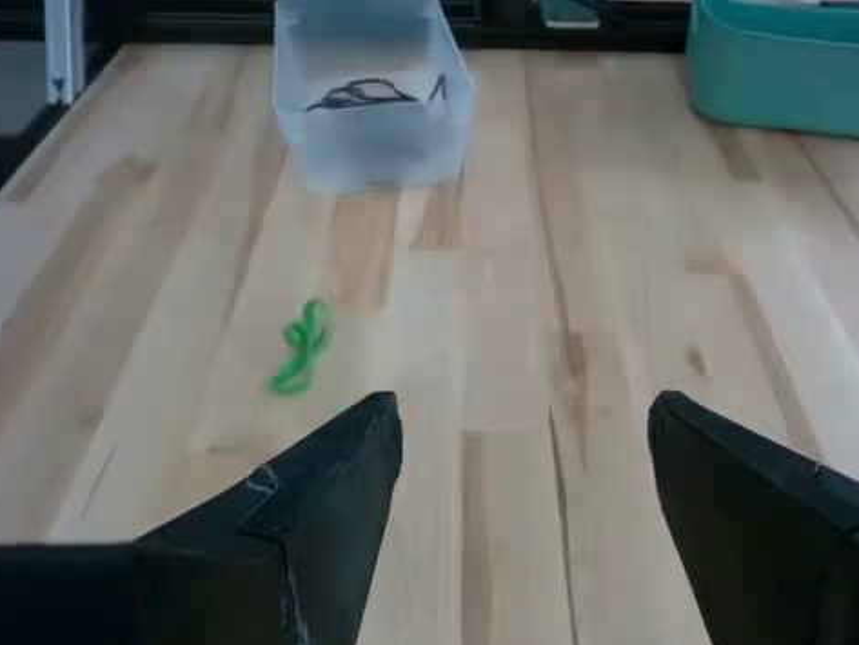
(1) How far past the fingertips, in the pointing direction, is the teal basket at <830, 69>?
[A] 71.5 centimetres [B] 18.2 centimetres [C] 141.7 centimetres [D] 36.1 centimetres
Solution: D
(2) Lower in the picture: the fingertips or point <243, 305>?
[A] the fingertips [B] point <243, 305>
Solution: A
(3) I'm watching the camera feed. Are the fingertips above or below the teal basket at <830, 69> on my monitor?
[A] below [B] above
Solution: A
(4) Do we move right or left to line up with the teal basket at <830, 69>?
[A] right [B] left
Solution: A
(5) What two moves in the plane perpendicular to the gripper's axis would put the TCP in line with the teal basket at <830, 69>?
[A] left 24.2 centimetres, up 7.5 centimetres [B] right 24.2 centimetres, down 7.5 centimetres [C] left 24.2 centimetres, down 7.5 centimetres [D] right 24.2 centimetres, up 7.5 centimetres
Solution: D
